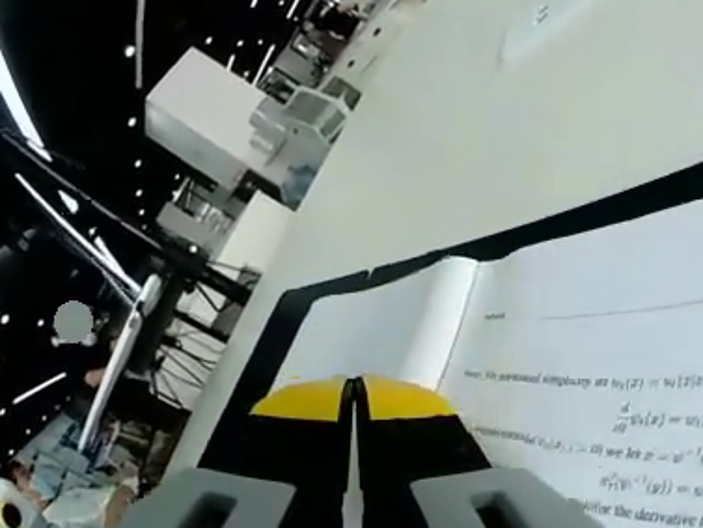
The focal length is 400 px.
The point at <647, 83> and the point at <426, 133> differ in depth, and the closer of them is the point at <647, 83>.
The point at <468, 286> appears at a camera distance of 127 mm.
The point at <426, 133> and the point at <647, 83> are 186 mm apart.
For the point at <403, 280> versus the point at <539, 226>, closer to the camera is the point at <539, 226>.
From where the picture was taken, the point at <204, 437> is about 357 mm away.
The depth of the point at <351, 178> is 402 mm.
